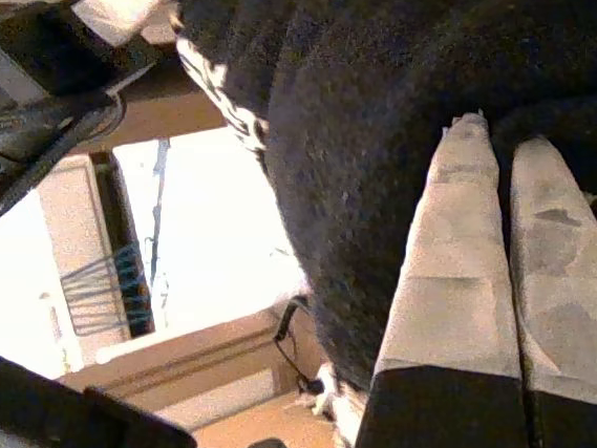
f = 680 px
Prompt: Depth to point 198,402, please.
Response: approximately 115.2 cm

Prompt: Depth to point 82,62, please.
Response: approximately 33.7 cm

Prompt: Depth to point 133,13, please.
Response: approximately 32.2 cm

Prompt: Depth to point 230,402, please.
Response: approximately 115.4 cm

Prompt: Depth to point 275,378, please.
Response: approximately 114.7 cm

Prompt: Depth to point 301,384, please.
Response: approximately 112.6 cm

